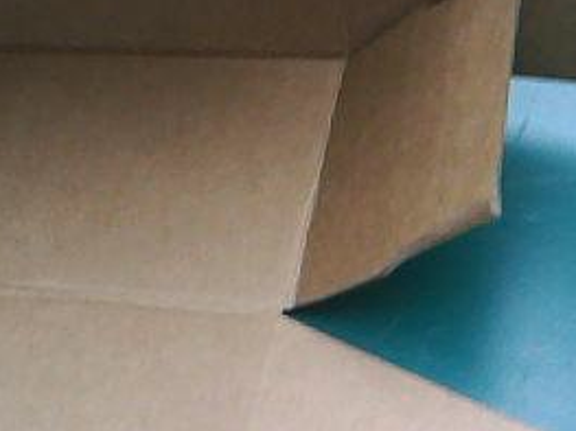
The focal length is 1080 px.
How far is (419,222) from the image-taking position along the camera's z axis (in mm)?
303

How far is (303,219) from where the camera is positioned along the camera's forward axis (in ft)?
1.18

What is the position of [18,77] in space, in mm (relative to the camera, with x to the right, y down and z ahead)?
(-103, -52, 418)

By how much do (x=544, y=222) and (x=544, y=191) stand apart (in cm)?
1.2

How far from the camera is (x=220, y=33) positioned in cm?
39.4

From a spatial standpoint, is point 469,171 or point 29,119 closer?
point 469,171

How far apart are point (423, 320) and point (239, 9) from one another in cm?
13.0

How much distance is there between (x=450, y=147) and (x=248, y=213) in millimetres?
85

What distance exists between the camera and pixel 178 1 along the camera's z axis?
38.3 centimetres

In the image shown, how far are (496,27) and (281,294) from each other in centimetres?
10.4

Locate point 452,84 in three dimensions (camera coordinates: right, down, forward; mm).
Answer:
(48, -38, 319)

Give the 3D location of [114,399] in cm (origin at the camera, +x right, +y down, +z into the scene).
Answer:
(-5.3, 5.7, 33.0)

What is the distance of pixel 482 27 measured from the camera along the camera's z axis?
318 millimetres

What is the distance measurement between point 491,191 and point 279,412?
94 millimetres

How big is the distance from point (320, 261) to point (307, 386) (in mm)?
42

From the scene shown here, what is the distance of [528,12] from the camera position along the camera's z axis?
0.34m

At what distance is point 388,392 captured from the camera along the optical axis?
0.32m

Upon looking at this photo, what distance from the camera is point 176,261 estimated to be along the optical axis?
14.03 inches

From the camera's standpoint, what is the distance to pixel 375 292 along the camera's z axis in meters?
0.34
